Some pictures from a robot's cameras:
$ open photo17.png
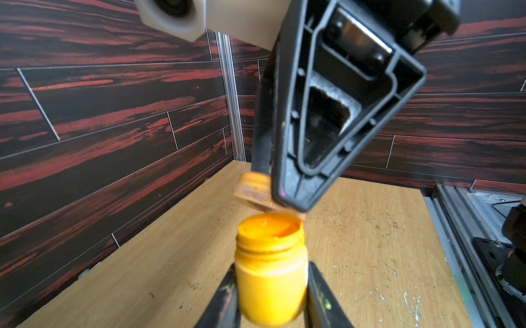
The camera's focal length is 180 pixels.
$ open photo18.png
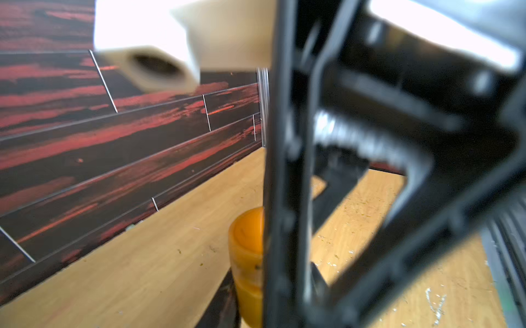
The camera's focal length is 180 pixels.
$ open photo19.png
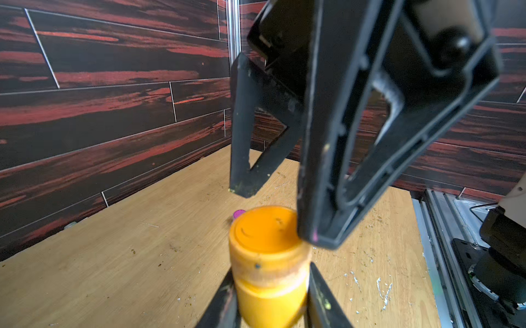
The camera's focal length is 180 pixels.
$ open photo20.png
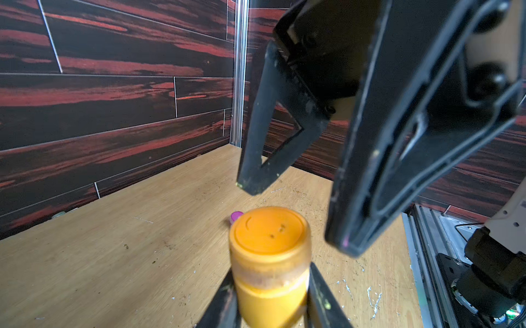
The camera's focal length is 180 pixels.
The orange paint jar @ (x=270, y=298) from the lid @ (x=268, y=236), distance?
The vector from the orange paint jar @ (x=270, y=298) to the lid @ (x=268, y=236) has a length of 0.020m.
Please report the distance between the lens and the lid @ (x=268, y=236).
In camera coordinates, the lid @ (x=268, y=236) has a depth of 0.070m.
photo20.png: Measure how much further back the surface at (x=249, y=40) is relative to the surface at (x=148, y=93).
The additional distance from the camera to the surface at (x=249, y=40), beyond the surface at (x=148, y=93), is 0.214m.
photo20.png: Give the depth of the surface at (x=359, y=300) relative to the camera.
Relative to the camera, the surface at (x=359, y=300) sits at a depth of 0.322m.
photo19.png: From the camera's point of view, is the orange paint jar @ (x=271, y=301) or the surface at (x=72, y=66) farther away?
Between the surface at (x=72, y=66) and the orange paint jar @ (x=271, y=301), the greater distance from the camera belongs to the surface at (x=72, y=66).
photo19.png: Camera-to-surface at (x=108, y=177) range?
The distance between the lens and the surface at (x=108, y=177) is 0.444m.
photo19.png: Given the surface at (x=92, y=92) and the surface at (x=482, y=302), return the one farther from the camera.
From the camera's viewpoint, the farther of the surface at (x=92, y=92) and the surface at (x=482, y=302) is the surface at (x=92, y=92).
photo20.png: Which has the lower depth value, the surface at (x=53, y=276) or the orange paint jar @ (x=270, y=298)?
Checking the surface at (x=53, y=276) against the orange paint jar @ (x=270, y=298), the one with less depth is the orange paint jar @ (x=270, y=298).
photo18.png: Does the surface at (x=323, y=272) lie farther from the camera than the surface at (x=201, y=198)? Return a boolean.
false
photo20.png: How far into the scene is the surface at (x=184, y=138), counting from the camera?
The camera sees the surface at (x=184, y=138) at a depth of 0.609m.
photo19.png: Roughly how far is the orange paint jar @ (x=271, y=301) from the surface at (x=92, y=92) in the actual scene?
From the orange paint jar @ (x=271, y=301) to the surface at (x=92, y=92) it is 0.513m.
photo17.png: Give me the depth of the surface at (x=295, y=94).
The camera is separated from the surface at (x=295, y=94) by 0.077m.
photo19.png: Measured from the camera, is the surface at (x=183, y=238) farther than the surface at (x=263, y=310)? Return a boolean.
true
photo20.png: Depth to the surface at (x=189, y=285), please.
The distance from the camera to the surface at (x=189, y=285) is 0.302m.
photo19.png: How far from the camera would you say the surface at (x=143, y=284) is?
From the look of it, the surface at (x=143, y=284) is 0.304m from the camera.
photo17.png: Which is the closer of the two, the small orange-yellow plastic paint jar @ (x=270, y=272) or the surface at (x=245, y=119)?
Looking at the small orange-yellow plastic paint jar @ (x=270, y=272) and the surface at (x=245, y=119), the camera sits closer to the small orange-yellow plastic paint jar @ (x=270, y=272).
